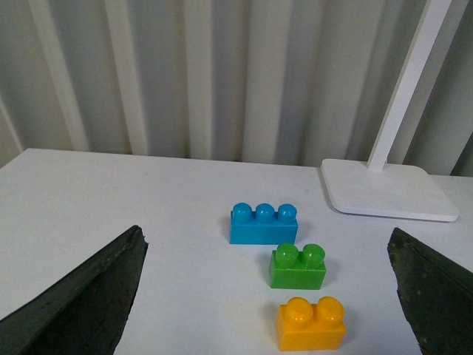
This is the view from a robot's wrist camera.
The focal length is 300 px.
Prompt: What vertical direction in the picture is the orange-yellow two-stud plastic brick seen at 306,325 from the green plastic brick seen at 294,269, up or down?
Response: Down

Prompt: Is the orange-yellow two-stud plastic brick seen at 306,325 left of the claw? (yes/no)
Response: No

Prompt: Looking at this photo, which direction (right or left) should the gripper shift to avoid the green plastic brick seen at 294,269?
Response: Left

